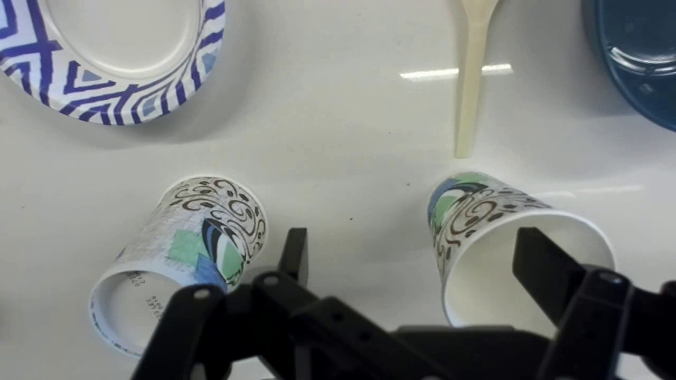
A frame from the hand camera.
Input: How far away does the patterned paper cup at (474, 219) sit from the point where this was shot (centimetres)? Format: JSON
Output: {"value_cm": 19.9}
